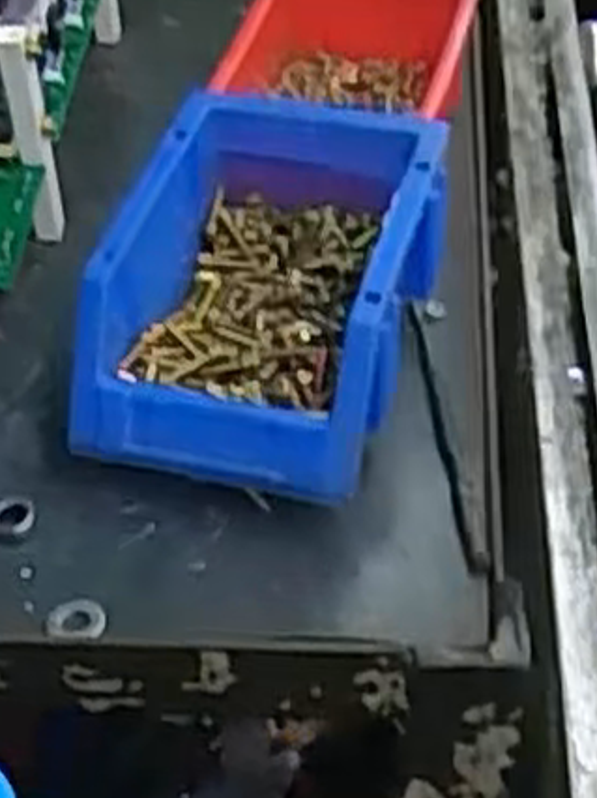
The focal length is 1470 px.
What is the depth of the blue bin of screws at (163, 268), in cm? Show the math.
Edges: (294, 99), (216, 483)
Actual size: about 14.7 cm
Apparent size = sqrt((294 - 216)^2 + (483 - 99)^2) = 392 px
Depth = focal length * actual size / apparent size = 1470 * 14.7 / 392 = 55.1 cm
